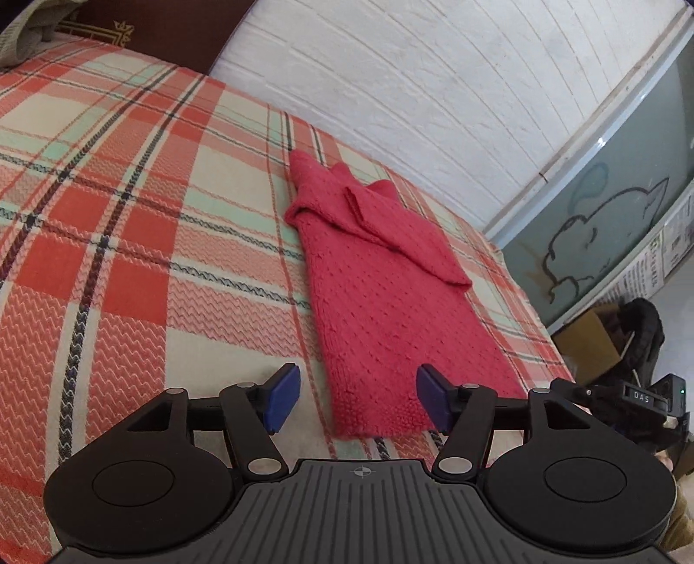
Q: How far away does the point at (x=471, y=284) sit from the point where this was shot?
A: 39.8 centimeters from the camera.
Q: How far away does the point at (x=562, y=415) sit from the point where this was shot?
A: 7.5 centimeters from the camera.
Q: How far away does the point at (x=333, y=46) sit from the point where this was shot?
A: 44.8 centimeters from the camera.
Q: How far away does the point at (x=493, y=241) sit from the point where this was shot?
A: 90.4 centimeters from the camera.
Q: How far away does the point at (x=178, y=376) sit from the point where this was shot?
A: 12.3 centimeters from the camera.
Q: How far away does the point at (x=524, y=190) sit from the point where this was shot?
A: 81.6 centimeters from the camera.
